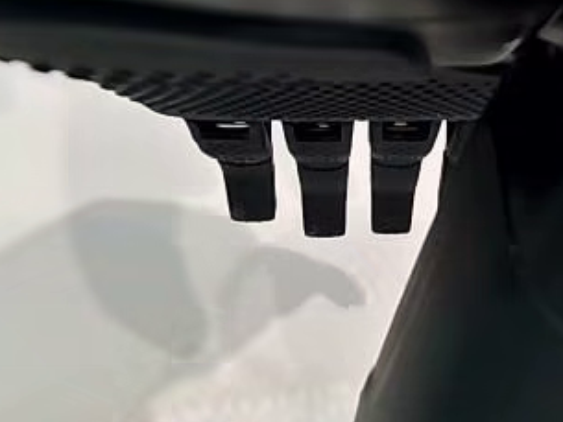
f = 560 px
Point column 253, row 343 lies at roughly 220 millimeters from the camera.
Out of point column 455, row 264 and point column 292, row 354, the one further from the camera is point column 292, row 354.
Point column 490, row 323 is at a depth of 68 millimeters.
